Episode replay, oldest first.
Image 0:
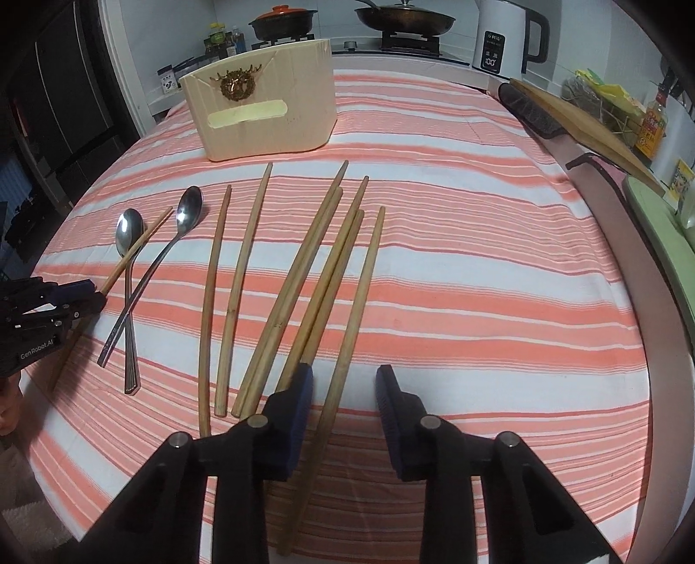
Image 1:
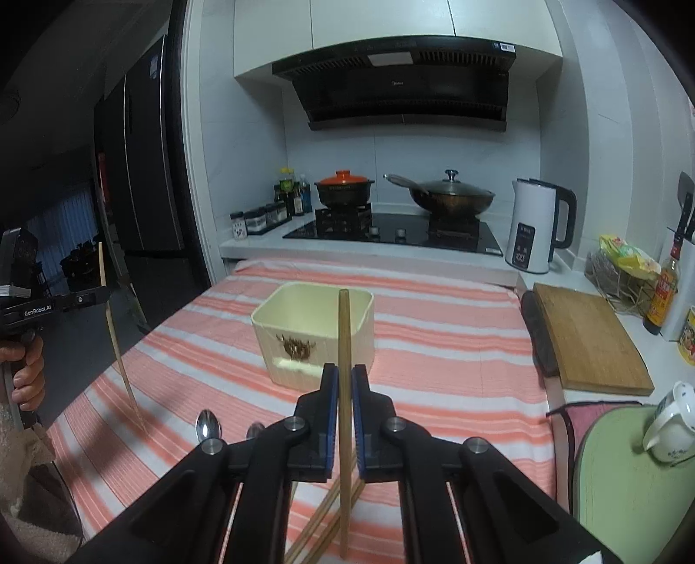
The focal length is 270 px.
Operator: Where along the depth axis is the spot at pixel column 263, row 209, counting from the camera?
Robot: 102.4 centimetres
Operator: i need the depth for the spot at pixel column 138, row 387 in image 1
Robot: 39.0 centimetres
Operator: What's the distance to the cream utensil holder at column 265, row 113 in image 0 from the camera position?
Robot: 21.7 centimetres
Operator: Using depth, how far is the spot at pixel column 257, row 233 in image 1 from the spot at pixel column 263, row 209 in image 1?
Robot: 10.7 centimetres
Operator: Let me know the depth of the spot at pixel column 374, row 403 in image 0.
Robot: 12.5 centimetres
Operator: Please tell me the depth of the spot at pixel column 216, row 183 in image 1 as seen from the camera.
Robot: 86.8 centimetres
